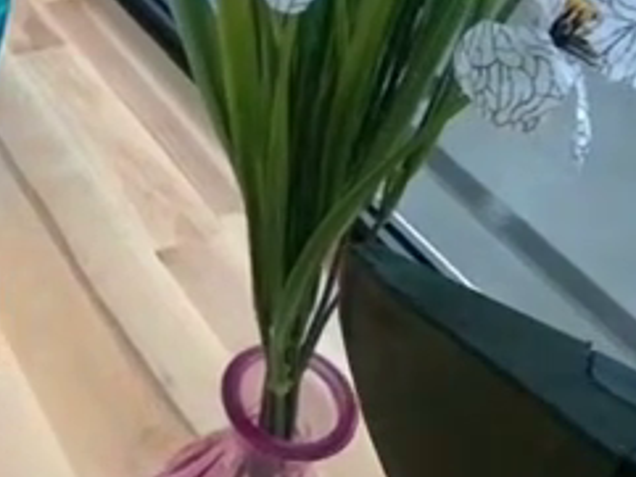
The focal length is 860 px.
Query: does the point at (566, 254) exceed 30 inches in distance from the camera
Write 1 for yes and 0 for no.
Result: 1
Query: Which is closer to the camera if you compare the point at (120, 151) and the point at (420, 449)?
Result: the point at (420, 449)
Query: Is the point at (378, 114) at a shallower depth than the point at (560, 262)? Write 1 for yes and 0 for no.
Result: 1
